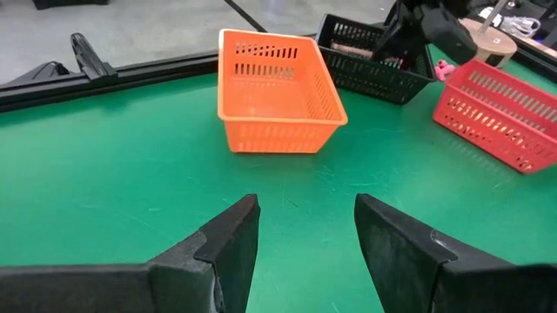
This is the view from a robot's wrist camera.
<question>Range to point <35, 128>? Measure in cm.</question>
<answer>26.2 centimeters.</answer>
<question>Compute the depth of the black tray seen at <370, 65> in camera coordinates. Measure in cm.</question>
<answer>34.9 centimeters.</answer>
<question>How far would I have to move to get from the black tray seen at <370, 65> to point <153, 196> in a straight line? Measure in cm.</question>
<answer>28.7 centimeters.</answer>
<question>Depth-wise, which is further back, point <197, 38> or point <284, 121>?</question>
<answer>Point <197, 38>.</answer>
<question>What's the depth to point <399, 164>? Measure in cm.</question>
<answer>31.9 centimeters.</answer>
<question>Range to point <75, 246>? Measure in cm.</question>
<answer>20.3 centimeters.</answer>
